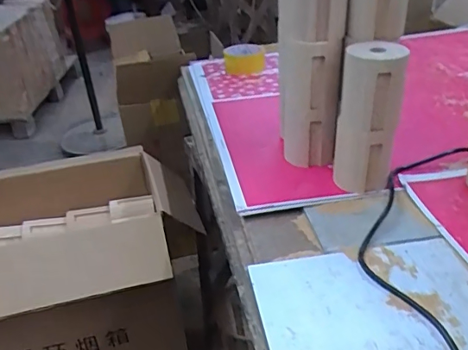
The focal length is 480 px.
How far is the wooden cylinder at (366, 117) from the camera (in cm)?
68.5
